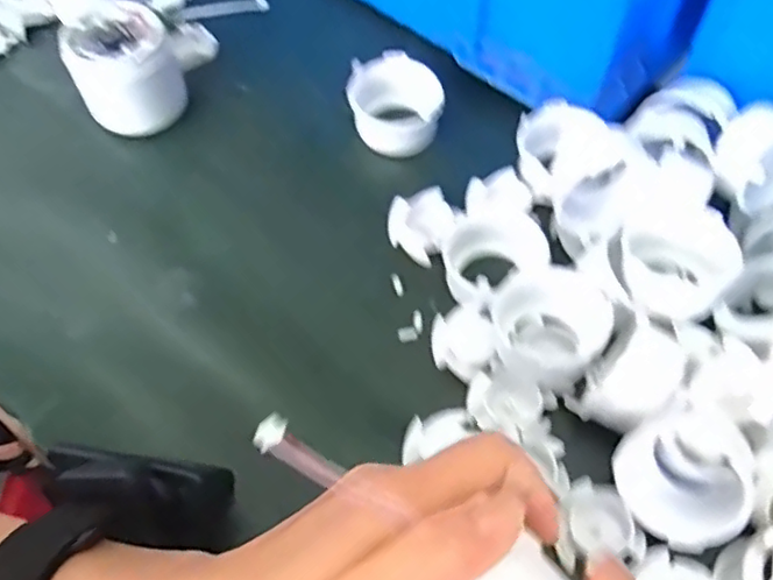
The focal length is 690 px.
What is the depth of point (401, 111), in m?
0.40
